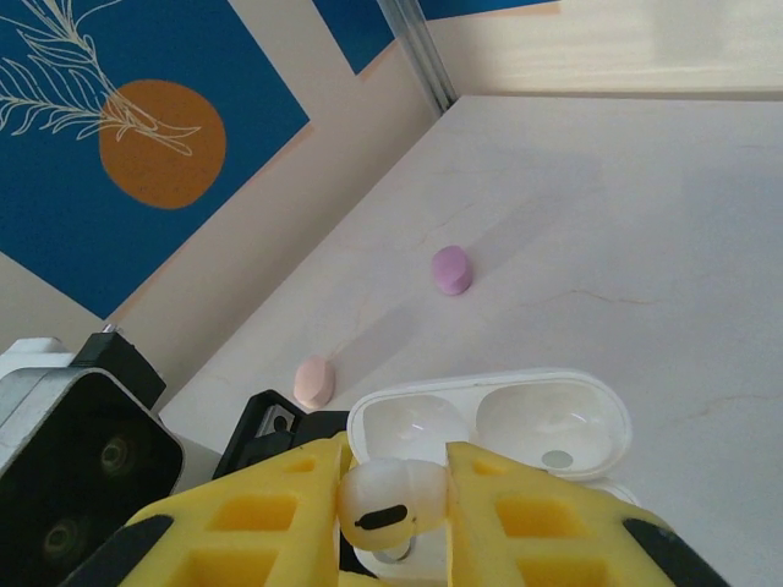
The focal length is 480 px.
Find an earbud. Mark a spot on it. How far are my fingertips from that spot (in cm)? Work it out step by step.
Where the fingertips would meet: pixel (396, 465), depth ~ 9.4 cm
Earbud: pixel (389, 498), depth ~ 7.9 cm
Forward = object depth - fingertip depth = 7.9 - 9.4 = -1.5 cm
Right of the fingertips ~ -0.1 cm
Down from the fingertips ~ 0.0 cm
Distance = sqrt(forward**2 + right**2 + down**2) = sqrt((-1.5)**2 + (-0.1)**2 + 0.0**2) = 1.5 cm
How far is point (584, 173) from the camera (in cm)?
56.4
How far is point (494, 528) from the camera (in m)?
0.061
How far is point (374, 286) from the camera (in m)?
0.617
